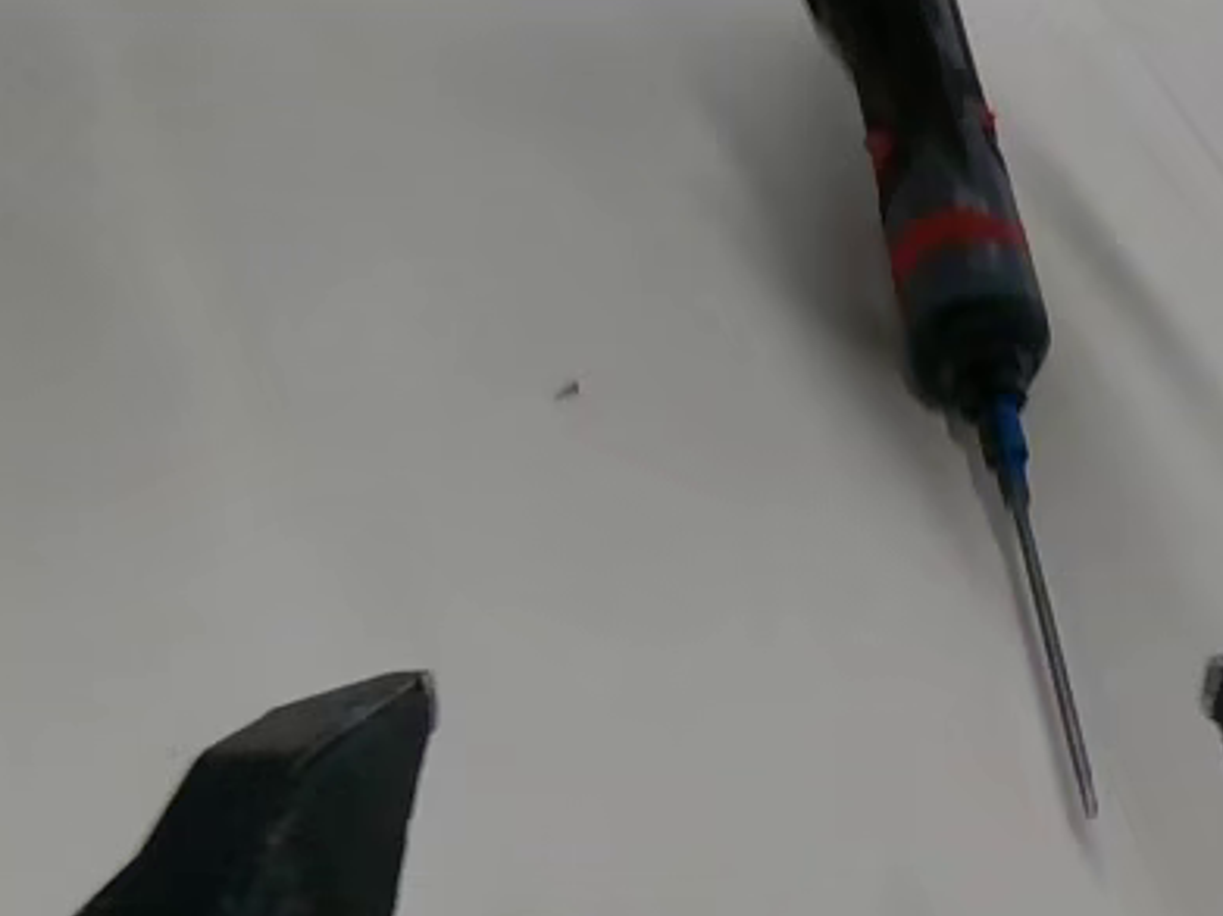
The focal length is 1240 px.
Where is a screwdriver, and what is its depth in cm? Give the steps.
Position in the image: (999, 329)
Endpoints: (906, 335), (1040, 291)
Apparent size = √((1040 - 906)² + (335 - 291)²) = 141 px
True size ≈ 3.2 cm
Distance = focal length × true size / apparent size = 1240 × 3.2 / 141 = 28.1 cm
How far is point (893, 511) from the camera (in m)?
0.297
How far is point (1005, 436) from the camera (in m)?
0.289
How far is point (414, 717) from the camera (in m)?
0.098
